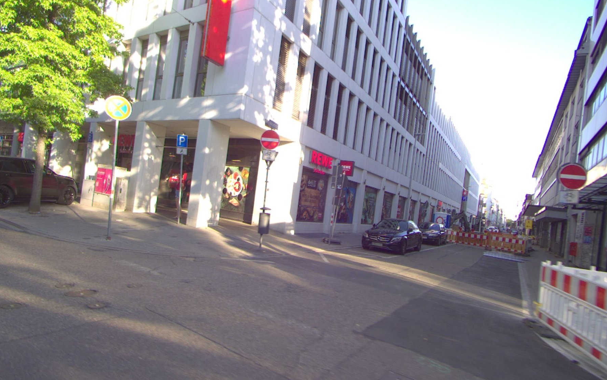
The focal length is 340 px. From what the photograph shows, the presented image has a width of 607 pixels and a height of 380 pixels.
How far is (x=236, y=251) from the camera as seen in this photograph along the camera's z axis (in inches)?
367

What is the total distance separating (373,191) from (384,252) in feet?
34.4

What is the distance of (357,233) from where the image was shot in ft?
68.5

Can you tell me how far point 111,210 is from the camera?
1405 cm

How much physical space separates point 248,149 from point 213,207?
7444 mm

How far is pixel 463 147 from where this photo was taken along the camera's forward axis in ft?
183

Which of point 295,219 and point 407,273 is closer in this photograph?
point 407,273

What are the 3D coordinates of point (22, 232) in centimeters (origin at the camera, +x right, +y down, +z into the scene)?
(-700, 101, 838)

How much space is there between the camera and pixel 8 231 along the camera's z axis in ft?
26.3

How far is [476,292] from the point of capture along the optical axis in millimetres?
8001

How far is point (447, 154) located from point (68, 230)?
43.8m

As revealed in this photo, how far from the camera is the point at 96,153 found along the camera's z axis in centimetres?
1659

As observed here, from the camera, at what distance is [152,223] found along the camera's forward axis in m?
12.3

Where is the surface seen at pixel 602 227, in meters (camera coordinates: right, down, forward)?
(13.91, 1.68, 15.54)

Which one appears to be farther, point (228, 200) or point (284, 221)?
point (228, 200)

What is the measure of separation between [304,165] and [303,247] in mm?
4419

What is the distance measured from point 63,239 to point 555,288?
10.1m

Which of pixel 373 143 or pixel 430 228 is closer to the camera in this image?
pixel 373 143

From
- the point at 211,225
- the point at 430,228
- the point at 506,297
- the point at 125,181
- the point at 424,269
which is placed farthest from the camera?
the point at 430,228

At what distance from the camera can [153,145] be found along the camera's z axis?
1475 centimetres

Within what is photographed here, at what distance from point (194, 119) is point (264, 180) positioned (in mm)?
3993

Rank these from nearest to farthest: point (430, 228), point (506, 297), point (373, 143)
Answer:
point (506, 297) → point (373, 143) → point (430, 228)

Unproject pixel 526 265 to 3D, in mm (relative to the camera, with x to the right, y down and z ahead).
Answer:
(11258, 3664, 16777)
